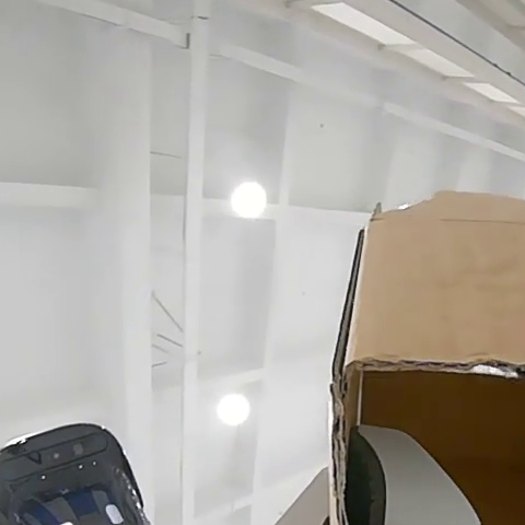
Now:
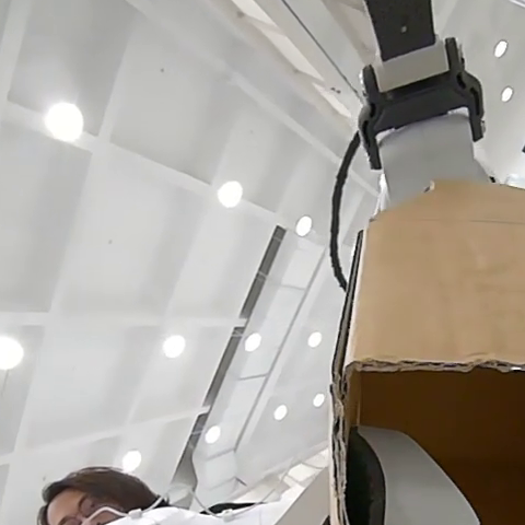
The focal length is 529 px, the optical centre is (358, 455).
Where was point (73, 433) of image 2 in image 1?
[299, 467]
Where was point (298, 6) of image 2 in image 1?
[427, 19]
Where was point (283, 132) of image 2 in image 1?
[436, 145]
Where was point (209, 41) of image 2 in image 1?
[354, 84]
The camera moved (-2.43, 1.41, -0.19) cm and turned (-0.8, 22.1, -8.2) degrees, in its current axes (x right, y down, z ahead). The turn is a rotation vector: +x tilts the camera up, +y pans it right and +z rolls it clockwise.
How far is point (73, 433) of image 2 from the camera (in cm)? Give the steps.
Same point in image 1: (299, 467)
Lens distortion: small
With the camera's turn undone = (299, 467) rotated by (0.8, -22.1, 8.2) degrees = (71, 435)
Disparity in x = 71 - 73 = -2 px, too small to triangulate
Depth ~ 399.7 cm
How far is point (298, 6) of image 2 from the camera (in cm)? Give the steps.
Same point in image 1: (427, 19)
Lens distortion: too large to triangulate
Depth ~ 343.2 cm
